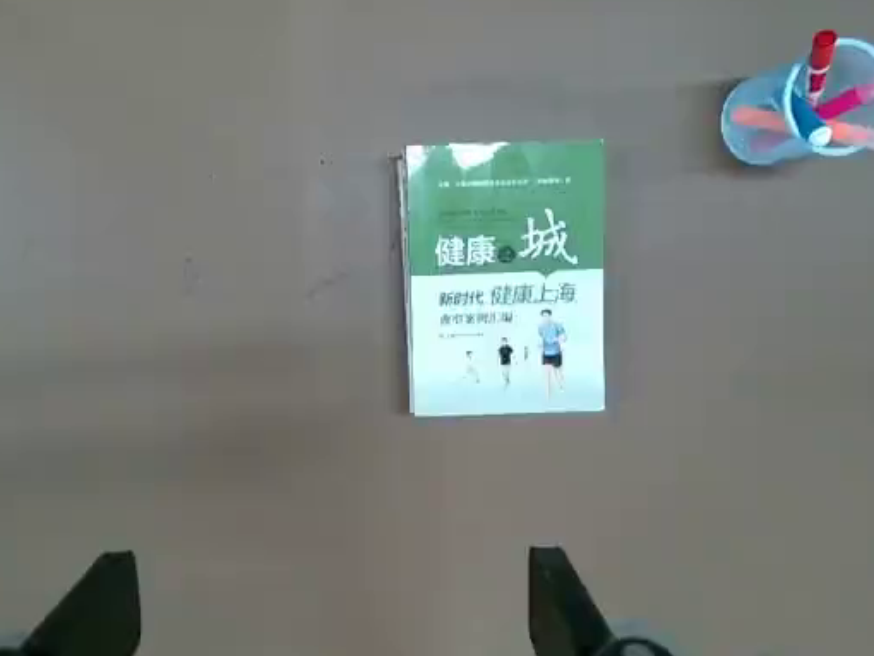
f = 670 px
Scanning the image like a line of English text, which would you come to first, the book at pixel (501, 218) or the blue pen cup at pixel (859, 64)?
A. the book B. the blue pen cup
A
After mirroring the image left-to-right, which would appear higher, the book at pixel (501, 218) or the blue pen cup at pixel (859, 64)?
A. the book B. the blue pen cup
B
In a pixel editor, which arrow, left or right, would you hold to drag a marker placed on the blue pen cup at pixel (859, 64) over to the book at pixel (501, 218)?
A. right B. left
B
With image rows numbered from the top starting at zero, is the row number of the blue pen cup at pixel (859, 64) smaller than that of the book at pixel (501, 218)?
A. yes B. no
A
